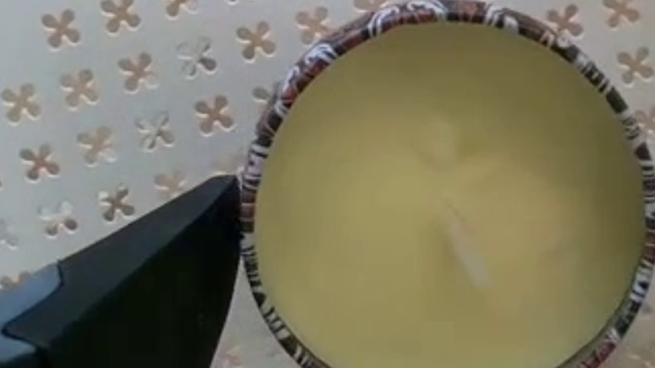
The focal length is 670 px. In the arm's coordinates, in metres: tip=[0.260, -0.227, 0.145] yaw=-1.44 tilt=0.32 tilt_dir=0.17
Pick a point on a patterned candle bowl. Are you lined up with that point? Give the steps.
Patterned candle bowl: pixel (450, 202)
Where the gripper would land: (481, 212)
Error right in the picture ≈ -0.006 m
Error up in the picture ≈ 0.003 m
Picture right, in the arm's axes = (cos(yaw), sin(yaw)) = (cos(-1.44), sin(-1.44)) = (0.130, -0.991)
Picture up, in the arm's axes = (-sin(yaw), cos(yaw)) = (0.991, 0.130)
Move = error right × picture right + error up × picture up = -0.006 × (0.130, -0.991) + 0.003 × (0.991, 0.130) = (0.002, 0.006) m
Target = tip + move = (0.260, -0.227) + (0.002, 0.006) = (0.262, -0.221) m
Length of the move = √(0.002² + 0.006²) = 0.006 m
Lined up (within 0.02 m)? 0.006 < 0.02, so yes
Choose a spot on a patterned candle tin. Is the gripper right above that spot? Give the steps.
Patterned candle tin: pixel (418, 11)
Where the gripper would land: (481, 212)
Error right in the picture ≈ -0.011 m
Error up in the picture ≈ 0.032 m
Picture right, in the arm's axes = (cos(yaw), sin(yaw)) = (cos(-1.44), sin(-1.44)) = (0.130, -0.991)
Picture up, in the arm's axes = (-sin(yaw), cos(yaw)) = (0.991, 0.130)
Move = error right × picture right + error up × picture up = -0.011 × (0.130, -0.991) + 0.032 × (0.991, 0.130) = (0.030, 0.015) m
Target = tip + move = (0.260, -0.227) + (0.030, 0.015) = (0.290, -0.212) m
Length of the move = √(0.030² + 0.015²) = 0.034 m
Lined up (within 0.02 m)? 0.034 ≥ 0.02, so no
